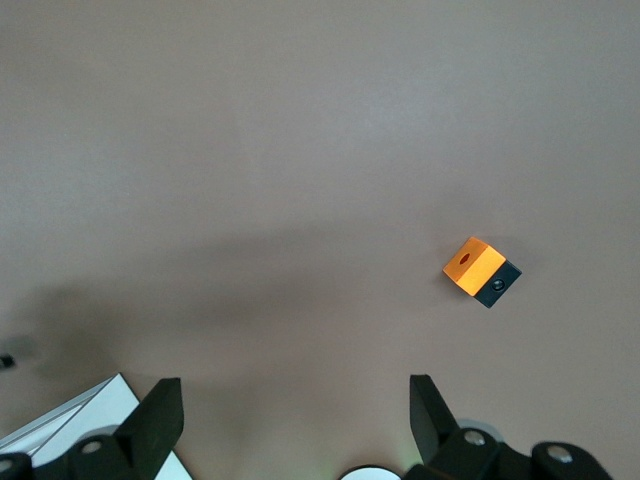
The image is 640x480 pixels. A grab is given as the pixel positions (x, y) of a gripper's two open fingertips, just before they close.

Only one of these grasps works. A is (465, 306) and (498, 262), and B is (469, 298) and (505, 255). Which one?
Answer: B

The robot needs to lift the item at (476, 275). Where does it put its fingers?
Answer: [[462, 292], [499, 248]]

